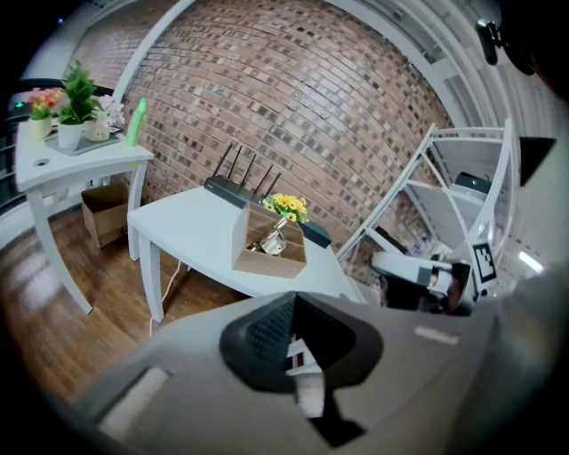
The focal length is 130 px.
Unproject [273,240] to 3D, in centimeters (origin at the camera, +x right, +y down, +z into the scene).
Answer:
(-3.3, 3.3, 32.5)

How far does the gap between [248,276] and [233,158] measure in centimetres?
68.6

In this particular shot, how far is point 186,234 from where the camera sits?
0.284 metres

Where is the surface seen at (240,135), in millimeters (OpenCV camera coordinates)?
(-262, -516, 647)

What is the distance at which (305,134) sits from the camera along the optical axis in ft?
2.157

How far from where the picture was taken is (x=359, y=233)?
0.844 meters

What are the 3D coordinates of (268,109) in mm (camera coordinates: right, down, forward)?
(-99, -645, 595)

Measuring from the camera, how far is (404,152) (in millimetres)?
675

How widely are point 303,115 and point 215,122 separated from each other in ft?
1.650

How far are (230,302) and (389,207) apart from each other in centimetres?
139.6

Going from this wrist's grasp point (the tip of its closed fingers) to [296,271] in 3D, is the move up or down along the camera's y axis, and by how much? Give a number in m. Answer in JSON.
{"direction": "down", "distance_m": 0.077}

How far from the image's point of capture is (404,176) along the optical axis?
2.258 ft

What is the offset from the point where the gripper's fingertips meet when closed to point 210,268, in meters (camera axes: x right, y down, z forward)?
(-0.173, 0.037, 0.149)

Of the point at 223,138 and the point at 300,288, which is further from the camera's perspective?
the point at 223,138

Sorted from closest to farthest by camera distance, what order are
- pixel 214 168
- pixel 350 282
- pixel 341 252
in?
1. pixel 214 168
2. pixel 341 252
3. pixel 350 282

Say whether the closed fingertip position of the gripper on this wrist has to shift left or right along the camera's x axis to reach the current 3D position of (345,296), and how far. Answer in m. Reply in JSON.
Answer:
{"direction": "right", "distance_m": 0.226}

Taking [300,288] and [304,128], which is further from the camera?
[304,128]

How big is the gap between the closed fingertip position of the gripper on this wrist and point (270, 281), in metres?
0.251

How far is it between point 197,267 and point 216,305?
81.9 centimetres

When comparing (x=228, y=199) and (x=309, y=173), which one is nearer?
(x=228, y=199)

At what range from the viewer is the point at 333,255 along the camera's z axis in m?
0.787

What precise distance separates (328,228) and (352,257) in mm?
345

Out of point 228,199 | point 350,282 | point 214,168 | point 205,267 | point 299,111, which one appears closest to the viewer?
point 205,267

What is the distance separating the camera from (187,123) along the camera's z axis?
0.585 m

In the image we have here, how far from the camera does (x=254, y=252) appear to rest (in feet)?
0.935

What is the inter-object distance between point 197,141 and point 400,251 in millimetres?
1305

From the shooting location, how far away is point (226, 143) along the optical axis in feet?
2.166
